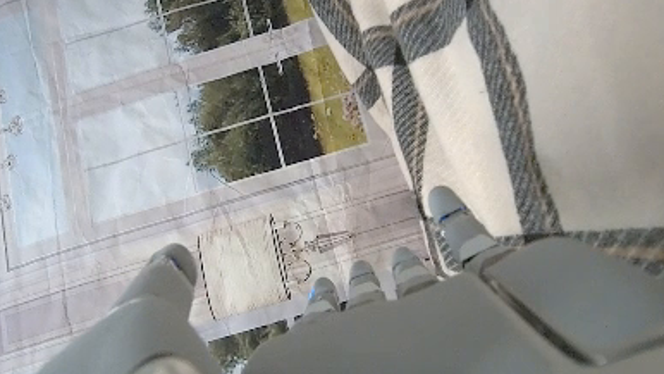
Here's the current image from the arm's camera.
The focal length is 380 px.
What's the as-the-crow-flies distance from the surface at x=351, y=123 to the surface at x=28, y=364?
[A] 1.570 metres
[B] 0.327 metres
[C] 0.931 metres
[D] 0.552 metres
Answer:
D
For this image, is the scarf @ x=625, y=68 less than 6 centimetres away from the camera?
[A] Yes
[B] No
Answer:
B
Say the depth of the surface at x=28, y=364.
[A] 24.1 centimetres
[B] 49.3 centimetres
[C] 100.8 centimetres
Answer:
B
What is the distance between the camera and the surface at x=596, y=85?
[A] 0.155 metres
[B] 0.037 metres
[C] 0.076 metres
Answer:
A
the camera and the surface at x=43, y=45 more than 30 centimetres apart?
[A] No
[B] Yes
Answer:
B
